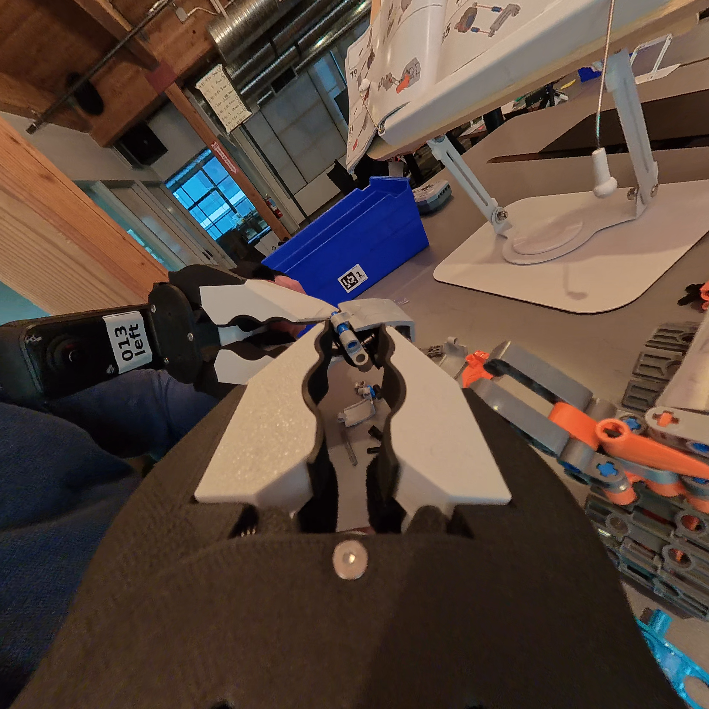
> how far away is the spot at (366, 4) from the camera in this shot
Approximately 474.2 cm
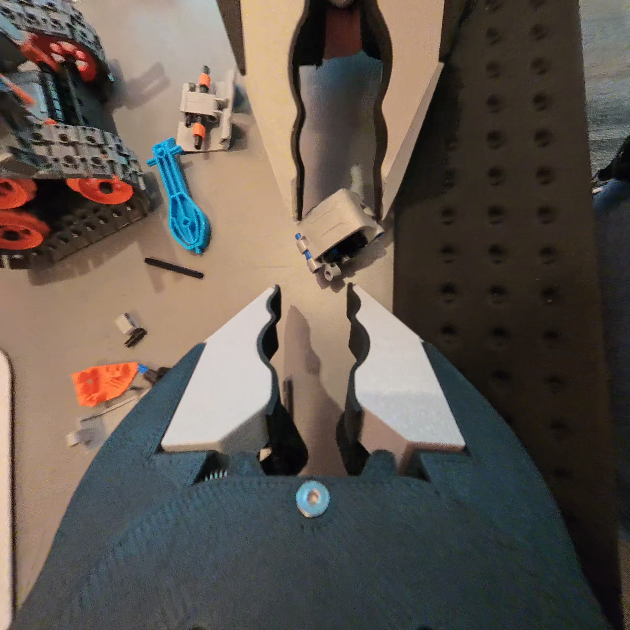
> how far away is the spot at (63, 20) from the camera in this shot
Approximately 18.2 cm
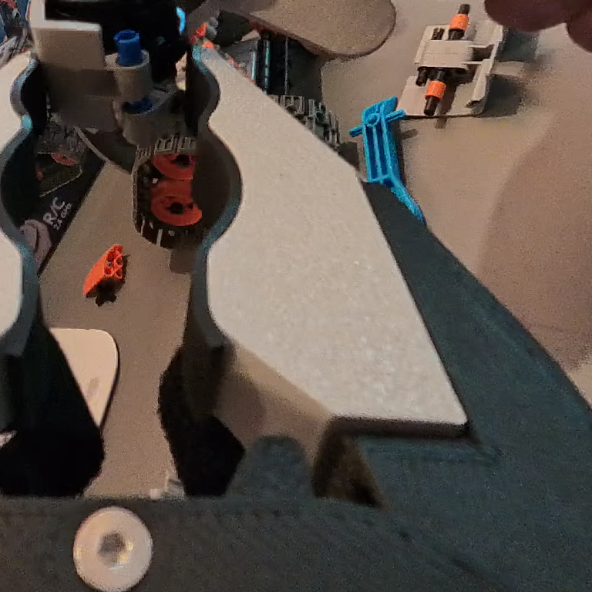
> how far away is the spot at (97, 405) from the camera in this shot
Approximately 36.6 cm
